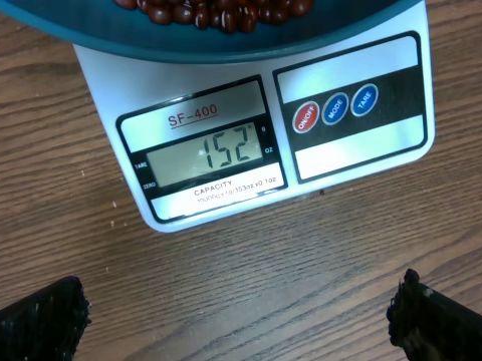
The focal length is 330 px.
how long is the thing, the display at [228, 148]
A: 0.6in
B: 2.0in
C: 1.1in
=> B: 2.0in
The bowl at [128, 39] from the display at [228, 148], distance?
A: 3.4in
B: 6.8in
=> A: 3.4in
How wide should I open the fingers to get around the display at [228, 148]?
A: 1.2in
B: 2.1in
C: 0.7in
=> C: 0.7in
